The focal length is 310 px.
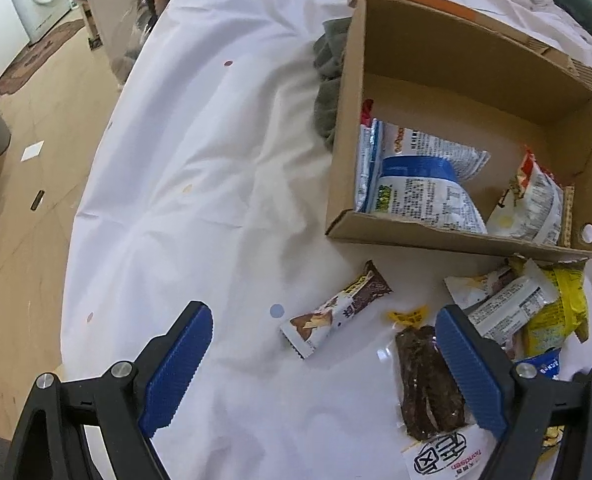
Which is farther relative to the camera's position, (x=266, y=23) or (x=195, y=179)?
(x=266, y=23)

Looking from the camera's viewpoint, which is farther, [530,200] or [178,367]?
[530,200]

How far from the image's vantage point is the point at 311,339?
7.98 inches

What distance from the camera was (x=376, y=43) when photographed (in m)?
0.23

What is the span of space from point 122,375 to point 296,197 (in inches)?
8.12

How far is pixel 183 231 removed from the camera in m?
0.24

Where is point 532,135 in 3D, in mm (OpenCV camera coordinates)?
(283, -123, 271)

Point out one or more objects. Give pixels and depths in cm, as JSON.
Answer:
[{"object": "dark jerky pack", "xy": [428, 394], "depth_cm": 18.6}, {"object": "yellow bag", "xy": [557, 312], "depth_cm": 17.8}, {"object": "chocolate bar wrapper", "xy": [339, 310], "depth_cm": 20.6}, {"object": "white-sheeted bed", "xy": [222, 164], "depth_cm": 26.9}]

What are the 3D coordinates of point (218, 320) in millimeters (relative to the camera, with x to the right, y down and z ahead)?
(-57, 59, 213)

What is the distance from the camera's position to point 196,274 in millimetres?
224

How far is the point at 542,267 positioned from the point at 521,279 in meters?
0.03

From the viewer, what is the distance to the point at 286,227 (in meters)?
0.24

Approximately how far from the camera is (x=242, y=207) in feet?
0.82

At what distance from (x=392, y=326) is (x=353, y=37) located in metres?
0.23

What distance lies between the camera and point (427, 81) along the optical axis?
0.27 m

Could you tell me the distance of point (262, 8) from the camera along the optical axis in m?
0.35

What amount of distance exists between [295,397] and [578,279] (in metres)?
0.25
